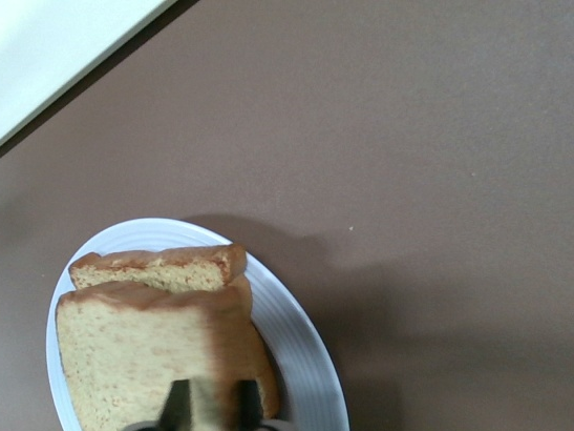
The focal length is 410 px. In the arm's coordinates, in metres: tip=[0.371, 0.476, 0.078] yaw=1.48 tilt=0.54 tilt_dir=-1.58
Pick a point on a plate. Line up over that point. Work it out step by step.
Plate: at (303, 337)
Where the gripper would land: (218, 398)
Offset right in the image ~ 0.020 m
Offset up in the image ~ 0.015 m
Image right, in the arm's axes = (cos(yaw), sin(yaw)) = (cos(1.48), sin(1.48)) = (0.091, 0.996)
Image up, in the arm's axes = (-sin(yaw), cos(yaw)) = (-0.996, 0.091)
Move = offset right * image right + offset up * image up = 0.020 * (0.091, 0.996) + 0.015 * (-0.996, 0.091) = (-0.013, 0.021) m
Target = tip + move = (0.371, 0.476) + (-0.013, 0.021) = (0.358, 0.497) m
Length of the move = sqrt((-0.013)**2 + 0.021**2) = 0.025 m
Lined up before moving (within 0.02 m)? 0.025 >= 0.02, so no
